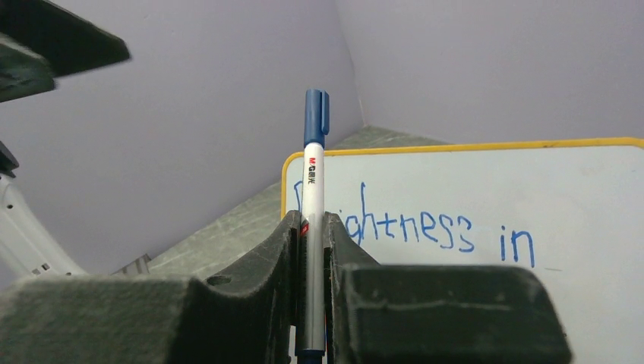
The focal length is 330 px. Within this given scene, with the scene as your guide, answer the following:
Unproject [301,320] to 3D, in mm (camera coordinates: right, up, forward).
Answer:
(-9, -48, 113)

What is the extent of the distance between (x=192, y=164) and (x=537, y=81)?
72.1 cm

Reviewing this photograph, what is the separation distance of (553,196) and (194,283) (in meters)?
0.307

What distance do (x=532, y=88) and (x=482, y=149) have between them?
0.380 m

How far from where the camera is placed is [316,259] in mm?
127

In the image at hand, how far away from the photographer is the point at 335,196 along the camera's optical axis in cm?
37.3

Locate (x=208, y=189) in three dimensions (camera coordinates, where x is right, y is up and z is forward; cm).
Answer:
(-29.4, -2.3, 80.7)

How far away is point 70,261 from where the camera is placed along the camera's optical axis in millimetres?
434

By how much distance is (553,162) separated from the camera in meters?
0.272

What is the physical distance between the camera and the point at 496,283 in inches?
1.35

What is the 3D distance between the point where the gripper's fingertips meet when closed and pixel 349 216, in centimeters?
21.7

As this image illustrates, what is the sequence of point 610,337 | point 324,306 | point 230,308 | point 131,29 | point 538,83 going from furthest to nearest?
point 131,29 > point 538,83 > point 610,337 > point 324,306 > point 230,308

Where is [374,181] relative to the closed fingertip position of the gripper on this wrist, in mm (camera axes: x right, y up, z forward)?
(55, 18, 201)

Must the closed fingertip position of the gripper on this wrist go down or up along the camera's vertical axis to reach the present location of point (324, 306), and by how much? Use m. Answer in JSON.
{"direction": "down", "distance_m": 0.026}

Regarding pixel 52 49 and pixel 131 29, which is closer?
pixel 52 49

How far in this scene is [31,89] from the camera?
13.2 centimetres

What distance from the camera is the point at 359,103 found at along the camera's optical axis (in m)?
1.017

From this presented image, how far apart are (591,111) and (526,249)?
390 millimetres

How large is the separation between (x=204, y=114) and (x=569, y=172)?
701mm

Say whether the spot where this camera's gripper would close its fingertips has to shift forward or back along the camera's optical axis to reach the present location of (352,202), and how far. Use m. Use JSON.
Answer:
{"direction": "forward", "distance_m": 0.213}

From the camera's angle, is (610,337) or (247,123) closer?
(610,337)

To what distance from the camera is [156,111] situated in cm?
69.4

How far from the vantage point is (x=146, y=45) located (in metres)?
0.651

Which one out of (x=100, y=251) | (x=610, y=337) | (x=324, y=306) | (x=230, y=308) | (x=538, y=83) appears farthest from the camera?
(x=100, y=251)

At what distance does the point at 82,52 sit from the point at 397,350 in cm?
24.6

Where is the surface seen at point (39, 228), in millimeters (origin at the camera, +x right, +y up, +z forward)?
(-375, -62, 422)

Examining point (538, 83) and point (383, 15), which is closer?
point (538, 83)
